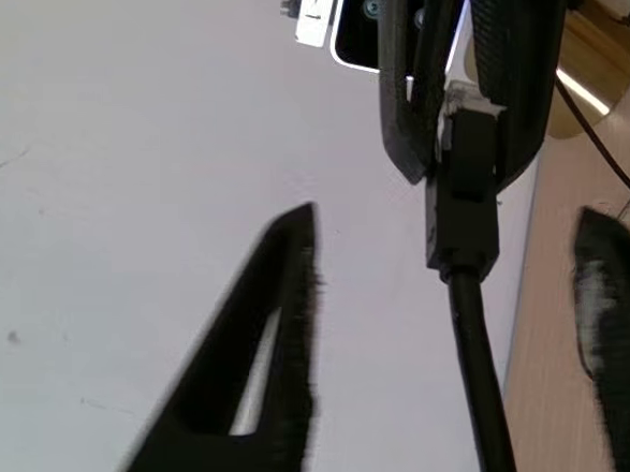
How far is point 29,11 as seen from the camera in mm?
448

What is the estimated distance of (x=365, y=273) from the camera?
19.59 inches

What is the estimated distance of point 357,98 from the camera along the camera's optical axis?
0.552 m

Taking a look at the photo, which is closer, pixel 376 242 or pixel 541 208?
pixel 376 242

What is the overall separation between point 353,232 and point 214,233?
105 millimetres

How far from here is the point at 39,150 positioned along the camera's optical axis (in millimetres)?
421

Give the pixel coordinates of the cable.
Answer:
(477,365)

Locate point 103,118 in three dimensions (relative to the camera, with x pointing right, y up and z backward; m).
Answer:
(-0.128, 0.072, -0.446)

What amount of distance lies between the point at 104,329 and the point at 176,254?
63 mm

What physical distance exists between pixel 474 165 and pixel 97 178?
0.342 metres

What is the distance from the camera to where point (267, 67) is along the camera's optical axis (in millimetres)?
521

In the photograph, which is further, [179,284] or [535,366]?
[535,366]

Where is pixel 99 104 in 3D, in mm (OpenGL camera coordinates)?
(-131, 80, -448)

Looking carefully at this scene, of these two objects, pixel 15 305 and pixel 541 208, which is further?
pixel 541 208

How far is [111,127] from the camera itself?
447mm

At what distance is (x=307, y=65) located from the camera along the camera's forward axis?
0.540m

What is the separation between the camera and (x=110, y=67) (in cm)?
46.1

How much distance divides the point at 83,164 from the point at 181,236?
0.230 ft
